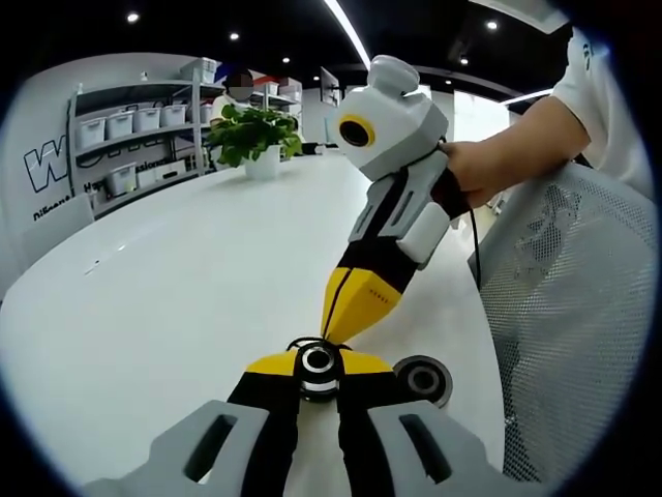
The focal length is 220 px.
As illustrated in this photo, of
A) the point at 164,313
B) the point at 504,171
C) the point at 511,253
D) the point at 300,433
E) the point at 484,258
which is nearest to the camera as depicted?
the point at 300,433

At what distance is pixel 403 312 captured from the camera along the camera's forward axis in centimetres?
18.4

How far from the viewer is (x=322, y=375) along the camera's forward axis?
111mm

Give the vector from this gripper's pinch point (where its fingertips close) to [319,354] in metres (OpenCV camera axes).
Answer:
(-0.009, 0.003, 0.008)

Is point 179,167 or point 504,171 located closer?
point 504,171

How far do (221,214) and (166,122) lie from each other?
2.12m

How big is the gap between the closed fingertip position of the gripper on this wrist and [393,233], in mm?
76

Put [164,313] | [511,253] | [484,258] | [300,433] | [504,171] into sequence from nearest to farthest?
[300,433] → [504,171] → [164,313] → [511,253] → [484,258]

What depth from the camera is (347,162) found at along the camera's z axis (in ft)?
4.17

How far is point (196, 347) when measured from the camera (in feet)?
0.47

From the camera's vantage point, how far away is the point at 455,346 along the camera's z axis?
5.68 inches

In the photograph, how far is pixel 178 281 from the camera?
221 millimetres

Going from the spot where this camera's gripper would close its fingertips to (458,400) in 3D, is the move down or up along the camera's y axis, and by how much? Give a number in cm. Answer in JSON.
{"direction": "down", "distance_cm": 4.0}

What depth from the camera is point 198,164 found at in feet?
6.75

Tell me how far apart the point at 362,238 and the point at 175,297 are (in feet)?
0.67

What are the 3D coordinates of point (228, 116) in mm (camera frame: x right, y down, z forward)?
(-384, -522, 659)

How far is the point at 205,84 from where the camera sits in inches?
67.45

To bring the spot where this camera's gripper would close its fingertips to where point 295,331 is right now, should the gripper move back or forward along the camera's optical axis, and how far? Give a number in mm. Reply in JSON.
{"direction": "forward", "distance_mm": 51}

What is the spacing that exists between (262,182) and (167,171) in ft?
6.57

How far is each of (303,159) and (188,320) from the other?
147.6cm

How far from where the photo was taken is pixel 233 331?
162mm

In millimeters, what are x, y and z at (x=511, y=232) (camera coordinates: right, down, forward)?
(230, -25, 203)

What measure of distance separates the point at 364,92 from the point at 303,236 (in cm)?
23.3

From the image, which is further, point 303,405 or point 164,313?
point 164,313

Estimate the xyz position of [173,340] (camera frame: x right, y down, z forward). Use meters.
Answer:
(-0.135, 0.076, 0.145)

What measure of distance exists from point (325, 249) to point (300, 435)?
0.22 metres

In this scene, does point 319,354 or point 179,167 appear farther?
point 179,167
